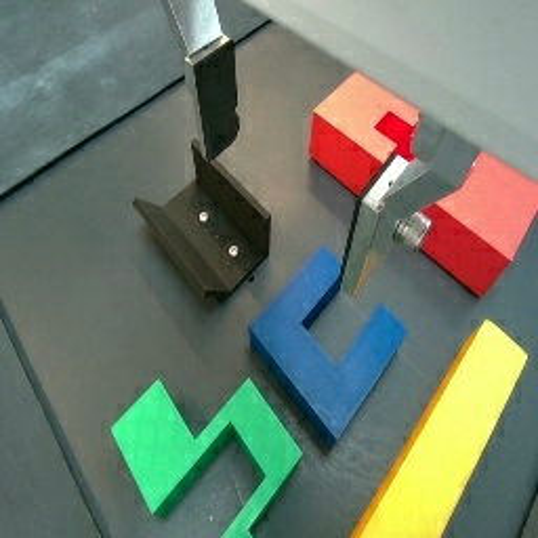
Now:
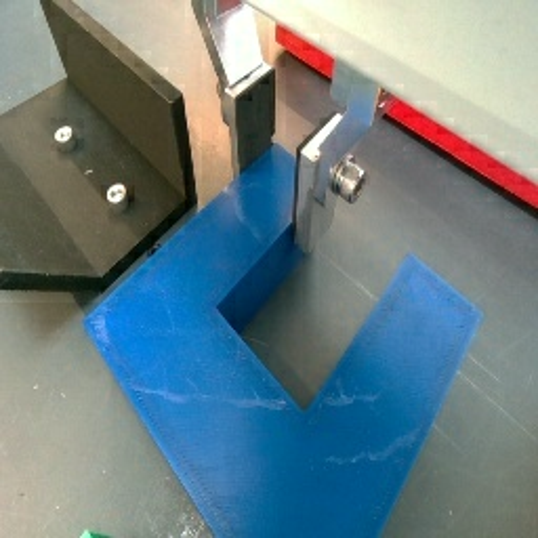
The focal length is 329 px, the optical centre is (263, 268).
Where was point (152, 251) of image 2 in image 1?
[250, 278]
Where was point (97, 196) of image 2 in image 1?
[222, 250]
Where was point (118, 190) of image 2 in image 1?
[234, 248]
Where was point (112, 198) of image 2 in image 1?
[231, 252]
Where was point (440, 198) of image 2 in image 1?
[394, 259]
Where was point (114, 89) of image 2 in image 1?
[233, 199]
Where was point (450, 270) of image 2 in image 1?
[393, 297]
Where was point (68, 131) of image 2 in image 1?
[205, 214]
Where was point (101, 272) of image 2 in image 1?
[230, 289]
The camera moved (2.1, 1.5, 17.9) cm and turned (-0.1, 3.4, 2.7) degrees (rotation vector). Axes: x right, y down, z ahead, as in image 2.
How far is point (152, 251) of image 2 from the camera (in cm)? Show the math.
Same point in image 1: (250, 278)
Lens distortion: small
With the camera's turn undone = (250, 278) rotated by (0.1, -3.4, -2.7) degrees = (231, 279)
Parallax in x = 231 - 152 = 79 px
Pixels from centre = 231 - 263 = -32 px
Depth = (focal length * move right - pixels from centre * move ahead) / parallax = (329 * 2.1 - (-32) * 17.9) / 79 = (690.9 - (-572.8)) / 79 = 1263.7 / 79 = 16.0 cm
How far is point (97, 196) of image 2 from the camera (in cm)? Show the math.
Same point in image 1: (222, 250)
Lens distortion: small, but non-square pixels can throw off triangulation
Estimated depth: about 16.7 cm
